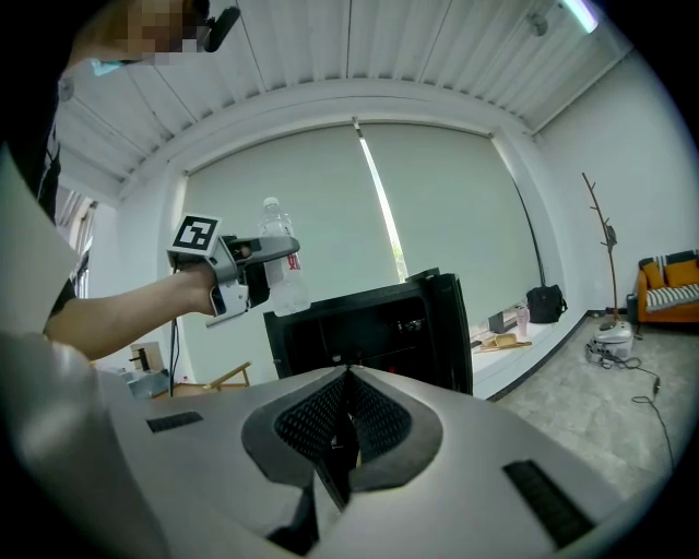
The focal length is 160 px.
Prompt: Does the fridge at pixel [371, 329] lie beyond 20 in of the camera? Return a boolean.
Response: True

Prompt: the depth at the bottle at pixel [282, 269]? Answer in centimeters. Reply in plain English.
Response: Seen from the camera, the bottle at pixel [282, 269] lies at a depth of 25.7 cm.

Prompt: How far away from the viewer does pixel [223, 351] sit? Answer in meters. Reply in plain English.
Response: From the lens, pixel [223, 351] is about 1.010 m away.

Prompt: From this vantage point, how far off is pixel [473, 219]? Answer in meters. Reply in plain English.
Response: Pixel [473, 219] sits 1.206 m from the camera.

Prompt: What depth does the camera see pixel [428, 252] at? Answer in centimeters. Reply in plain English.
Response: The distance between the lens and pixel [428, 252] is 114.5 cm.

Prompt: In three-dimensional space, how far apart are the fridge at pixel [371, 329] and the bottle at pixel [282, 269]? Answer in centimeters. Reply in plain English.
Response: The fridge at pixel [371, 329] and the bottle at pixel [282, 269] are 47.6 cm apart.

